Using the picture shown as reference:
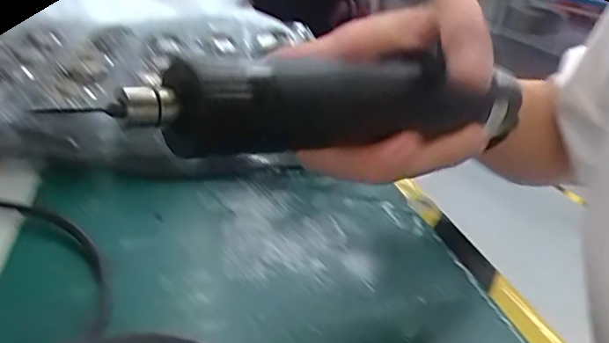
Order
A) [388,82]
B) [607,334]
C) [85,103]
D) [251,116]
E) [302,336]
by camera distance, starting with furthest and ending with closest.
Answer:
[85,103], [607,334], [302,336], [388,82], [251,116]

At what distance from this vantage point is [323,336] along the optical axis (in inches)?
10.58

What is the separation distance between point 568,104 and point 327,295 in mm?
243

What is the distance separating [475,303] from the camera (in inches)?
11.96

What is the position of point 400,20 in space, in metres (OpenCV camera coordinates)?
(0.047, -0.074, 0.252)

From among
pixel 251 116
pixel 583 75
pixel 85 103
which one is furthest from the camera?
pixel 85 103

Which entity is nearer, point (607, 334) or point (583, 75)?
point (607, 334)

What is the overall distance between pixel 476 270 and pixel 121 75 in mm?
389

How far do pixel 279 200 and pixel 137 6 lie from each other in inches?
21.40

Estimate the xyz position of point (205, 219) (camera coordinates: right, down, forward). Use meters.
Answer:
(-0.068, 0.033, 0.355)

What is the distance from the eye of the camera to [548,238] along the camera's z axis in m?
0.753

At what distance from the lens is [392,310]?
0.295 m

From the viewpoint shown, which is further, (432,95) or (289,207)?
(289,207)

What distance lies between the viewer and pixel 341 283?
307 mm

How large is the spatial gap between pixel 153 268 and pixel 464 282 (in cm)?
19.0

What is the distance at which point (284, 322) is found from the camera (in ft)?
0.897

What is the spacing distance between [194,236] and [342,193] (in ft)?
0.400

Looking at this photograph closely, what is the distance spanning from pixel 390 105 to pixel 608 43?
226 mm

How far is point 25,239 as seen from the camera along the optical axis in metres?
0.312

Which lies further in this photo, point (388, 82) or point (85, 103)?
point (85, 103)

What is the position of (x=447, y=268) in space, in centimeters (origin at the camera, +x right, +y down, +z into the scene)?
(9.2, 6.2, 33.0)

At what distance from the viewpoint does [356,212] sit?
38.4 cm

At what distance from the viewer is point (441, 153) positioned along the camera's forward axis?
250mm
